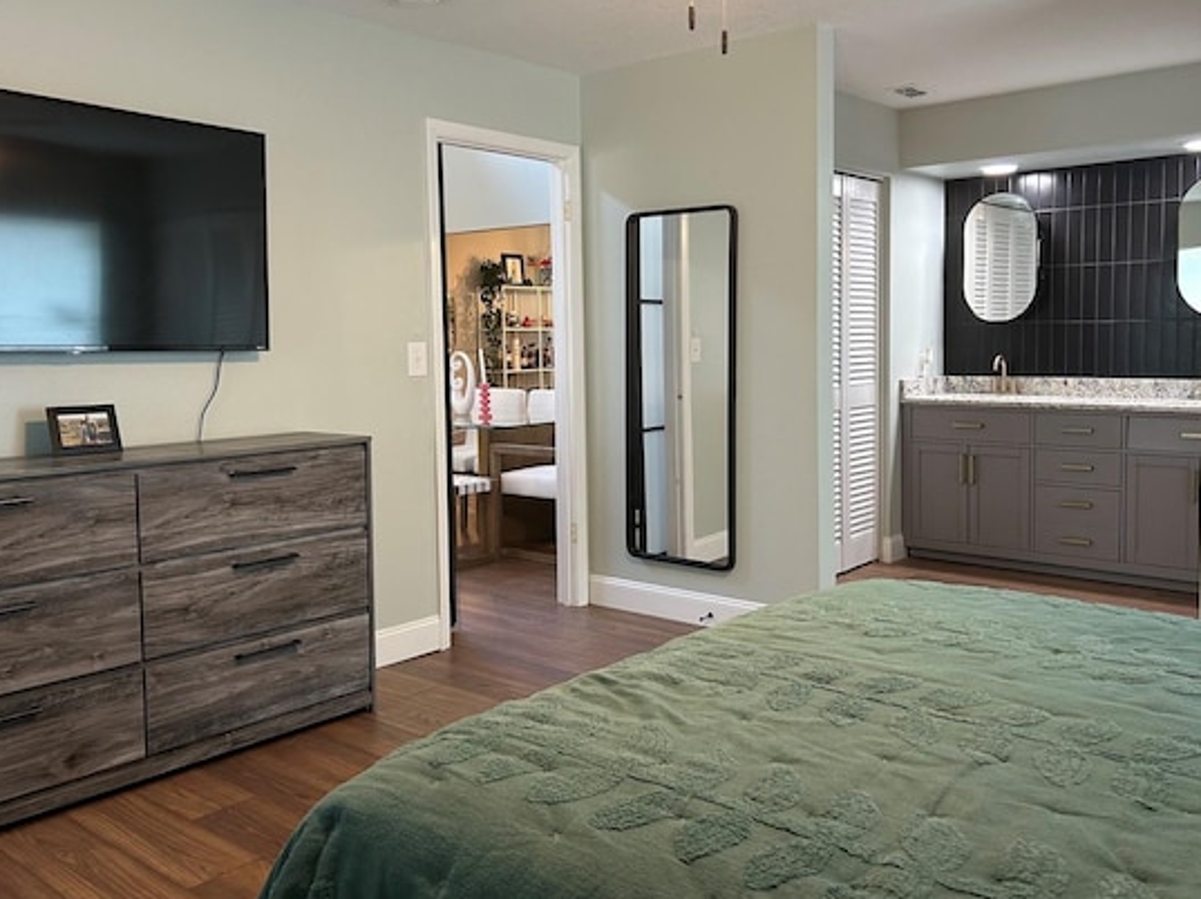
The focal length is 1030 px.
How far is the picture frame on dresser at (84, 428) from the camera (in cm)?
302.3
